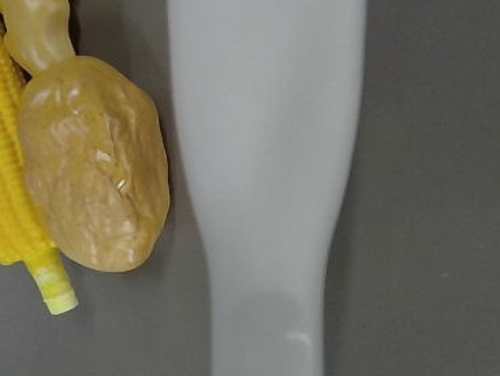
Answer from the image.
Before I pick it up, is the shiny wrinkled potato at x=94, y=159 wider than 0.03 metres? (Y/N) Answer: Y
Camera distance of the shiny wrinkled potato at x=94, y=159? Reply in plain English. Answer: It's about 0.251 metres away.
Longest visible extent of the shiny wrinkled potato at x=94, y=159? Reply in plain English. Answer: 0.092 metres or so.
